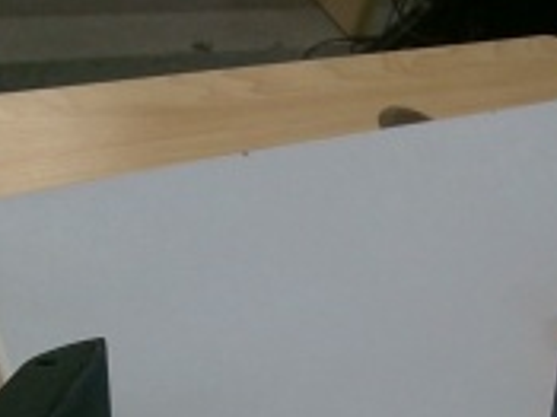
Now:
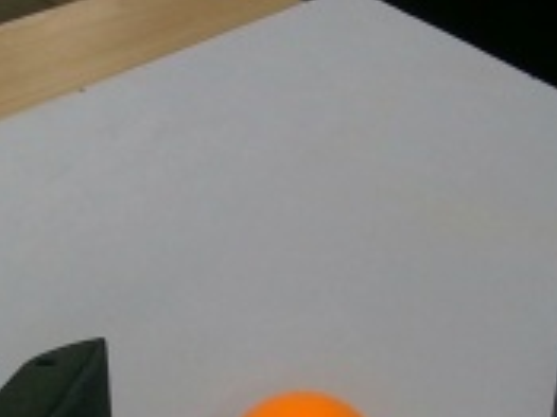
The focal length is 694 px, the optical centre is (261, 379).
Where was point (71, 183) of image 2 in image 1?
[493, 168]
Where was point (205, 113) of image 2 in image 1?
out of view
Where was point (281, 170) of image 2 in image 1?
out of view
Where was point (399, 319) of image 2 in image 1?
out of view
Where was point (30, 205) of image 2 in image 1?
[473, 174]
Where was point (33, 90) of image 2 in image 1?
[447, 100]
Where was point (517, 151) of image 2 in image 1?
out of view
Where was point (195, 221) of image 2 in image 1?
out of view
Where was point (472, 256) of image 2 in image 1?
out of view
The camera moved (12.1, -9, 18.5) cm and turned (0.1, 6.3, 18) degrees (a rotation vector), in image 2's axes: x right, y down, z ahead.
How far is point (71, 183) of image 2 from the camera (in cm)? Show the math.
In image 1: (493, 168)
Lens distortion: small
Without the rotation = (493, 168) rotated by (-0.1, -6.3, -18) degrees = (338, 126)
Disparity in x = 338 - 71 = 267 px
Pixels from centre = 338 - 261 = 77 px
Depth = (focal length · move right - pixels from centre · move ahead) / disparity = (694 · 12.1 - 77 · 18.5) / 267 = (8397.4 - 1424.5) / 267 = 6972.9 / 267 = 26.1 cm
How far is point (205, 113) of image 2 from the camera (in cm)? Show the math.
In image 1: out of view, so can't triangulate
Estimated depth ≈ 29.9 cm
